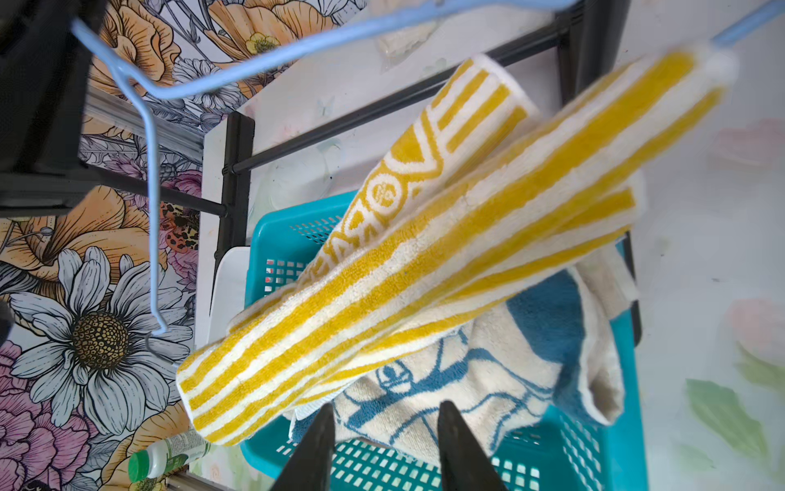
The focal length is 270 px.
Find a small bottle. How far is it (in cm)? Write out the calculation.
Location: (173, 452)
Edge pixels: (160, 440), (174, 469)
Span in the image = √((174 - 160)² + (469 - 440)²) = 32 px
Actual span ≈ 5.1 cm
Distance from the camera = focal length · actual span / span in the image = 270 · 5.1 / 32 = 43.0 cm
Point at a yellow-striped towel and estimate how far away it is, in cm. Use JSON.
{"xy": [541, 203], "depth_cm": 13.5}
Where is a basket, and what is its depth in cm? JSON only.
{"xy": [565, 456], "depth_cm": 22.0}
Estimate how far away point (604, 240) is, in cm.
13.9
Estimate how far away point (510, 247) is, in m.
0.146
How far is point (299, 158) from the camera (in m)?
0.480
